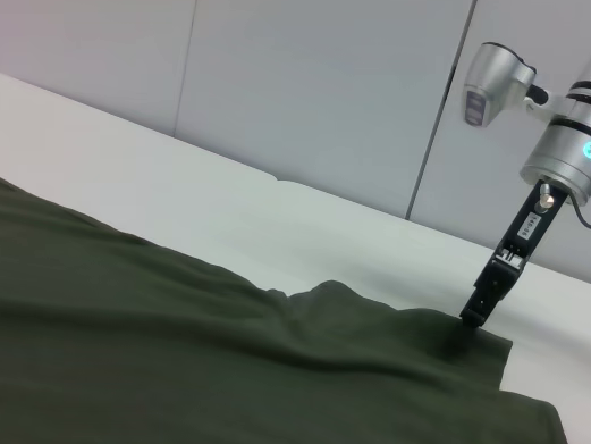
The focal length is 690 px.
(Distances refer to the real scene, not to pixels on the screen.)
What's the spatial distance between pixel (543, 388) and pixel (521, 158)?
36.1 cm
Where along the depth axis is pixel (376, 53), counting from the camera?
87.2 cm
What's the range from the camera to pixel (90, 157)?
84.2 cm
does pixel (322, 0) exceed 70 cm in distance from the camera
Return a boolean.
true
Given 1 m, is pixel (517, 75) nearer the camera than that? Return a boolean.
true
